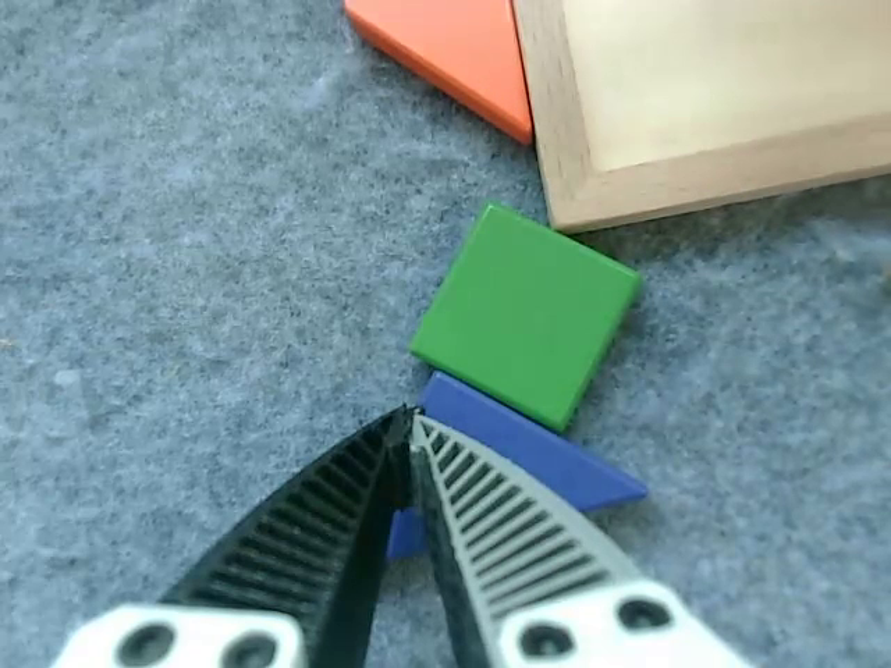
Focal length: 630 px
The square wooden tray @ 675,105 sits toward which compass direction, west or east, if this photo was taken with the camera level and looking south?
west
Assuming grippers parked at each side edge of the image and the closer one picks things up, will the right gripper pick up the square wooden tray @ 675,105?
yes
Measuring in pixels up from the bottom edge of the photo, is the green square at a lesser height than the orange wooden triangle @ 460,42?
yes
